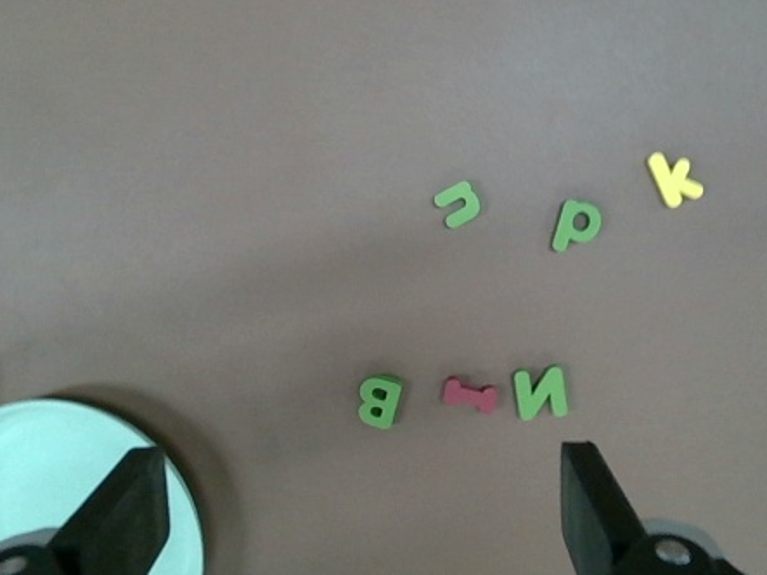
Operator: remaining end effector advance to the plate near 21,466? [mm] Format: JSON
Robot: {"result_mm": 273}
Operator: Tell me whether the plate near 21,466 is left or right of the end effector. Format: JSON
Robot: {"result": "left"}
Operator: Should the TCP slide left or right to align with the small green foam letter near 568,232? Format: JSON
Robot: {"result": "right"}
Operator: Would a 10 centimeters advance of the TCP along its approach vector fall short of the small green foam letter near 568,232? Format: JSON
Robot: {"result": true}
